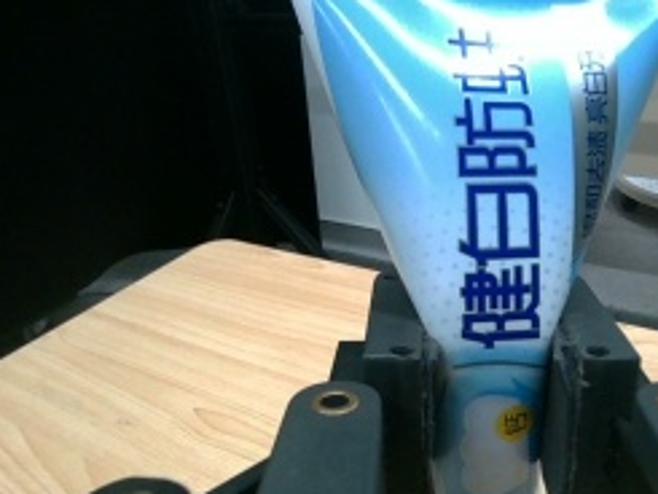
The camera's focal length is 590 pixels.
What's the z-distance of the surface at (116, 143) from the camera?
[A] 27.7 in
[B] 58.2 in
B
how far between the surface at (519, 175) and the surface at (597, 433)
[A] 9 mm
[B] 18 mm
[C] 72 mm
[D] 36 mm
D
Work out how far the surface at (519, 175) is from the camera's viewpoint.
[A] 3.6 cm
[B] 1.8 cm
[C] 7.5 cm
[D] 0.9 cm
C
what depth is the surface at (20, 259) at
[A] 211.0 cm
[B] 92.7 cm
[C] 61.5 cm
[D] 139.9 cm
D
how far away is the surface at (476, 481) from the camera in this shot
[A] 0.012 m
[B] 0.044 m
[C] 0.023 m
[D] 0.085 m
D
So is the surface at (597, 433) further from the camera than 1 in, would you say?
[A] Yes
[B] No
A
